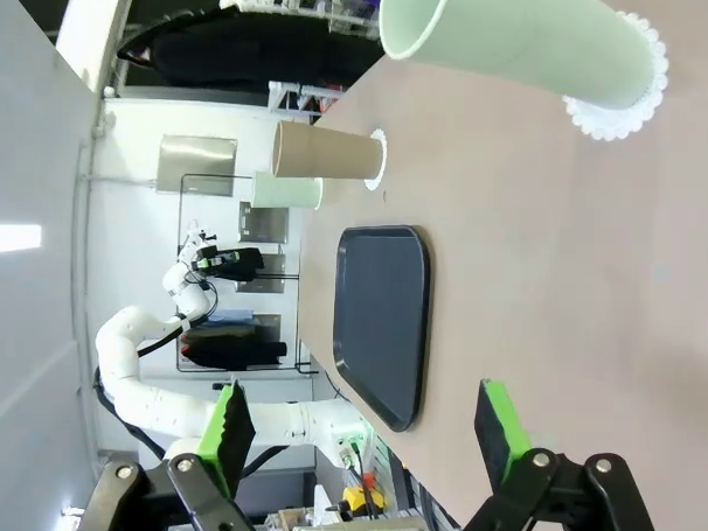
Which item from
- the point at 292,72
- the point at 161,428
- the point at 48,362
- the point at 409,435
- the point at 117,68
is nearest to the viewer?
the point at 409,435

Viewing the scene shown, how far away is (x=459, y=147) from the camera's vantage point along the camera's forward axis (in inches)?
16.67

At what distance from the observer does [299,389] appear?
4.391m

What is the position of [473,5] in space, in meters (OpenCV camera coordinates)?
(0.050, -0.111, 0.151)

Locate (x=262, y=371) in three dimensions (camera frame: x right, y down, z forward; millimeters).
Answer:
(-961, 1109, 4277)

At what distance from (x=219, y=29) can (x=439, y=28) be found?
2273 mm

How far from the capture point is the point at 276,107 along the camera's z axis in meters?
3.676

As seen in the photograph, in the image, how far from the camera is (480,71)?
203 millimetres

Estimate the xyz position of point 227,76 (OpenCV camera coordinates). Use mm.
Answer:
(-726, -1086, 2198)

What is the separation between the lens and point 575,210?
0.905ft

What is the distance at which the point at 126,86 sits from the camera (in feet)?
12.866

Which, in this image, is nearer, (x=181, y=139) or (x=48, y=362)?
(x=48, y=362)

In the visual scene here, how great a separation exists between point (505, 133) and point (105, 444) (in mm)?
5058

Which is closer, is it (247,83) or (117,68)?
(247,83)

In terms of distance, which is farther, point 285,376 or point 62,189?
point 285,376

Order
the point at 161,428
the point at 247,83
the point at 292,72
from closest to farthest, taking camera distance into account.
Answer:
the point at 161,428 → the point at 292,72 → the point at 247,83

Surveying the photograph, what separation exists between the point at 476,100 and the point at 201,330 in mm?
4008

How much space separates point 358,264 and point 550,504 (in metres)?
0.625

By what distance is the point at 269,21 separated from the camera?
202.5 centimetres

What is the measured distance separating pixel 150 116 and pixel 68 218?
1.415m

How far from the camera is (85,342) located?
371.1 cm

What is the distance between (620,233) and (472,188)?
18.5cm

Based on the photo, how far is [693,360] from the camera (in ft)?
0.585
